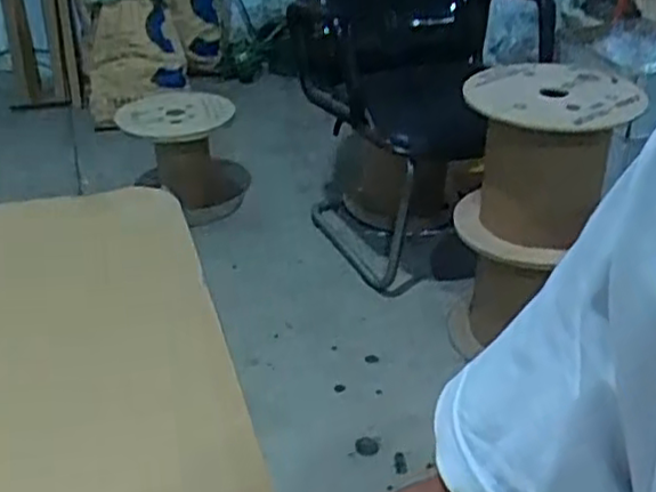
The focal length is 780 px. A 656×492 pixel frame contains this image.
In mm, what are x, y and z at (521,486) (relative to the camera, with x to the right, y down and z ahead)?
(92, 114, 366)

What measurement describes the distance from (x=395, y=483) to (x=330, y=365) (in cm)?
39.8

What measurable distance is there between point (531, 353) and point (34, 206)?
2.160 ft

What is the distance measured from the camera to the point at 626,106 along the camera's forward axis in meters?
1.48

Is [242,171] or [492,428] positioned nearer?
[492,428]

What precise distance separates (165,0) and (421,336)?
1600mm

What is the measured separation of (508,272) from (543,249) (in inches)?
3.68

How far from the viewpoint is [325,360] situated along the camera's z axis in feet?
6.12

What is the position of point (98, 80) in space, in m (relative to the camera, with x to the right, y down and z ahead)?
(-0.765, -0.552, 2.626)

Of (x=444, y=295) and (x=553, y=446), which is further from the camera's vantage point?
(x=444, y=295)

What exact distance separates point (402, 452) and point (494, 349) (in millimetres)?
1209

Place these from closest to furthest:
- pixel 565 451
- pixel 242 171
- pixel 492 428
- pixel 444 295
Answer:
pixel 565 451 < pixel 492 428 < pixel 444 295 < pixel 242 171

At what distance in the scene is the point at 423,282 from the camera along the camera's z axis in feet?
6.85

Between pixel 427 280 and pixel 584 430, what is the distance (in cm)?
177.2

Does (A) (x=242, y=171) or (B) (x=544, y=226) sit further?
(A) (x=242, y=171)

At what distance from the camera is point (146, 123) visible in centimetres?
218.7

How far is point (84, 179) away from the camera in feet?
8.69

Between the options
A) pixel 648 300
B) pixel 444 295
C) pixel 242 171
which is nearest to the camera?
pixel 648 300

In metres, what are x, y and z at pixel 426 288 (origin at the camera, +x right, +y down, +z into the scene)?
(0.263, 0.113, 2.076)

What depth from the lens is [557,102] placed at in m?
1.47

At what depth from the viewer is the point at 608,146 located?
1677mm

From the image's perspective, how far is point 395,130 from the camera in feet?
5.91

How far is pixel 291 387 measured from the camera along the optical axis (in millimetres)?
1754
